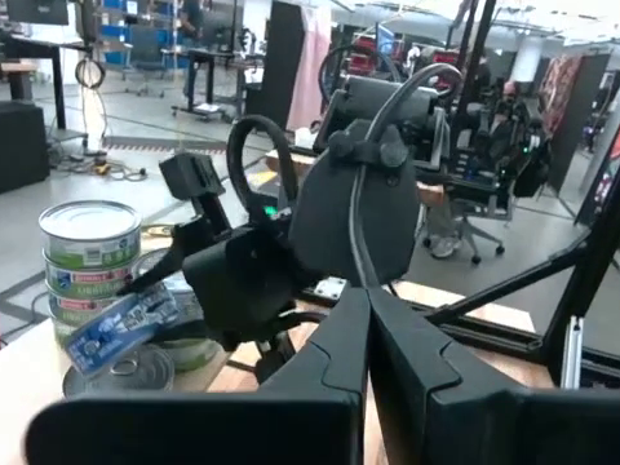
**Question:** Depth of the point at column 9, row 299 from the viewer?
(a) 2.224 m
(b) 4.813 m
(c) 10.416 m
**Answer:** a

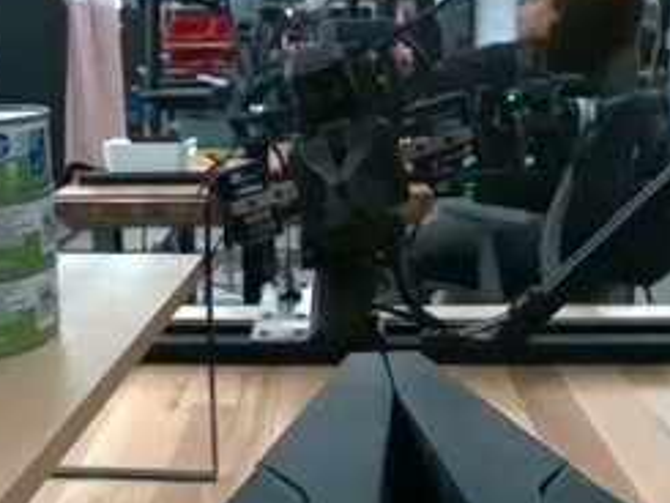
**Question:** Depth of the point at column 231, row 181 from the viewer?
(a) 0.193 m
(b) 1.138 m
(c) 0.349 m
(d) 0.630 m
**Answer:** d

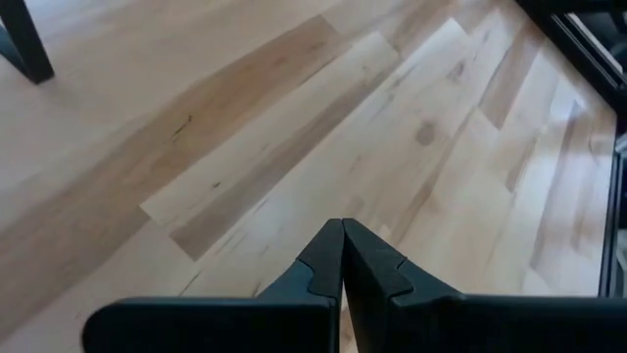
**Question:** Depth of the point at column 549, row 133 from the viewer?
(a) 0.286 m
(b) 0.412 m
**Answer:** b

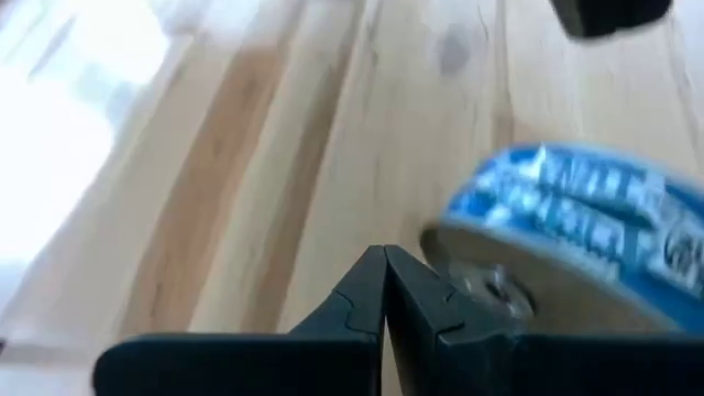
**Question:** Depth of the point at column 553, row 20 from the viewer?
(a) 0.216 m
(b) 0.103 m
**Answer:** a

